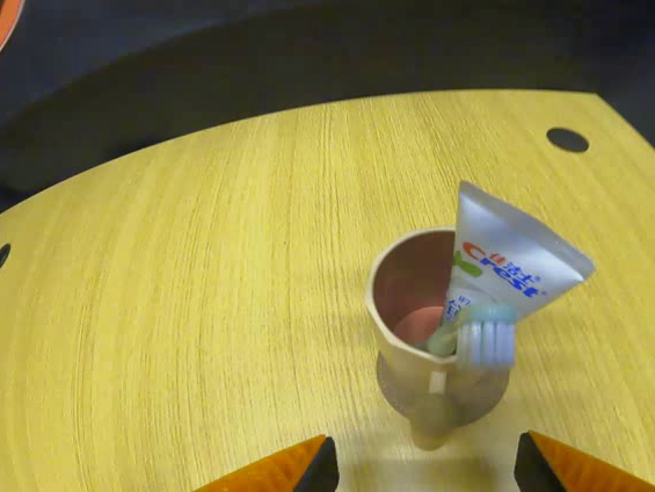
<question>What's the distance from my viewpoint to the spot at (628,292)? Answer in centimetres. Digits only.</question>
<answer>24.1</answer>
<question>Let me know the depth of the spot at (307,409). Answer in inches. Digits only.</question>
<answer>9.6</answer>
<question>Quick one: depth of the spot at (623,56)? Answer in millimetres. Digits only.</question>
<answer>329</answer>
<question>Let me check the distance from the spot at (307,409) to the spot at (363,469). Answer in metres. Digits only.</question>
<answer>0.063</answer>
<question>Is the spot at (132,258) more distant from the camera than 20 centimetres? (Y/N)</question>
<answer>Y</answer>
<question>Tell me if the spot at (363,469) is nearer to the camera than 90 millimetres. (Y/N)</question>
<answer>N</answer>
